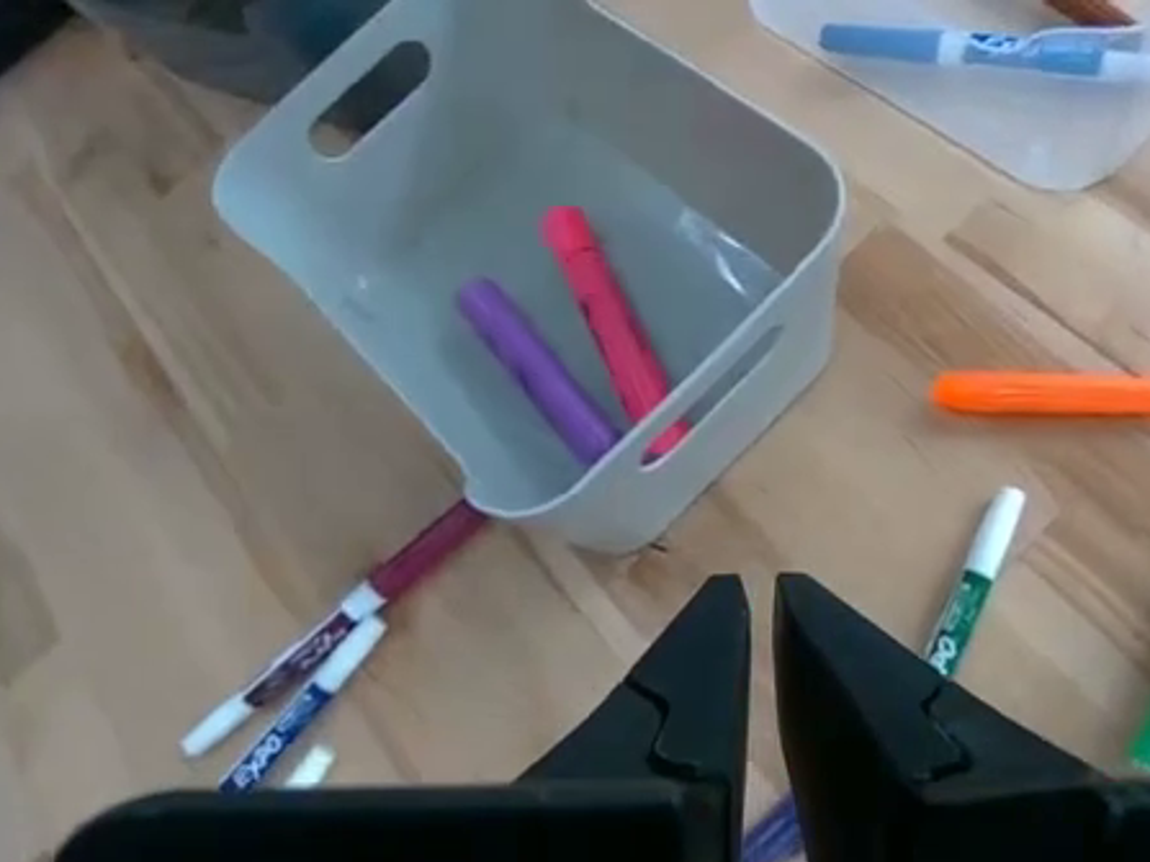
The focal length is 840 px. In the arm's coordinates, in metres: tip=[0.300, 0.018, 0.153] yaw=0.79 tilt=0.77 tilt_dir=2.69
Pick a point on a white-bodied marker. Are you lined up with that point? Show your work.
White-bodied marker: pixel (289, 714)
Spot straight below the gripper: (887, 708)
Error right in the picture ≈ -0.206 m
Error up in the picture ≈ 0.002 m
Picture right, in the arm's axes = (cos(yaw), sin(yaw)) = (cos(0.79), sin(0.79)) = (0.704, 0.710)
Picture up, in the arm's axes = (-sin(yaw), cos(yaw)) = (-0.710, 0.704)
Move = error right × picture right + error up × picture up = -0.206 × (0.704, 0.710) + 0.002 × (-0.710, 0.704) = (-0.146, -0.145) m
Target = tip + move = (0.300, 0.018) + (-0.146, -0.145) = (0.154, -0.127) m
Length of the move = √((-0.146)² + (-0.145)²) = 0.206 m
Lined up (within 0.02 m)? 0.206 ≥ 0.02, so no
